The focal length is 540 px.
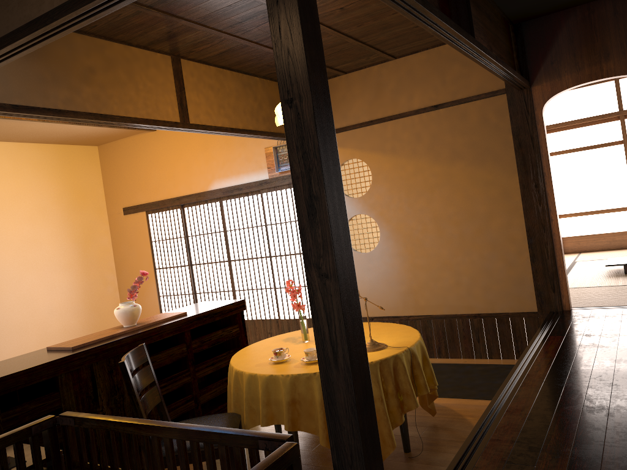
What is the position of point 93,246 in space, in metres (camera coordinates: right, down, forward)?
(-3.09, 0.39, 7.64)

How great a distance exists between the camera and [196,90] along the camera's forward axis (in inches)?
181

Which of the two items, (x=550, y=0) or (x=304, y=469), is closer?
(x=304, y=469)

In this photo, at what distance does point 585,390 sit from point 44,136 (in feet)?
21.3

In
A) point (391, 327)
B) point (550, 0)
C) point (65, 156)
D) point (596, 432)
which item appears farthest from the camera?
point (65, 156)

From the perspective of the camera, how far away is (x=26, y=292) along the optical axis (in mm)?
6743

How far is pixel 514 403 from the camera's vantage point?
2884 mm

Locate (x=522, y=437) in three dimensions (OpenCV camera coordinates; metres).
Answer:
(0.95, 1.00, 2.47)

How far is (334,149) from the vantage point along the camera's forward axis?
1.57m

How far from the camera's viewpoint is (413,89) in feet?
17.6

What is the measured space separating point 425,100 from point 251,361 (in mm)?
3128

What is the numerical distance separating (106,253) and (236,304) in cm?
402

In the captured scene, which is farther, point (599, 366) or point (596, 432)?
point (599, 366)

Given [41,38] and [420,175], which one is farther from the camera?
[420,175]

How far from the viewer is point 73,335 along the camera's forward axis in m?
7.22

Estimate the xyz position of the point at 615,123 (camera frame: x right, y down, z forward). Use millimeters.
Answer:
(6574, -2080, 11832)

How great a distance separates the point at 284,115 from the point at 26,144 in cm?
656

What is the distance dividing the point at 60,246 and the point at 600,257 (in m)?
7.44

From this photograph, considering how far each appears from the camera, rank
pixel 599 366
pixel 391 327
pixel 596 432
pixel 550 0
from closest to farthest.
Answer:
1. pixel 596 432
2. pixel 599 366
3. pixel 391 327
4. pixel 550 0

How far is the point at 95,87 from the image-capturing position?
3.74 m

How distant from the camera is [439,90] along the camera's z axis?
5243 millimetres

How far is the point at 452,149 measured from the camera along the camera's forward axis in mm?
5220

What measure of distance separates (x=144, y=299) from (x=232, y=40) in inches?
180
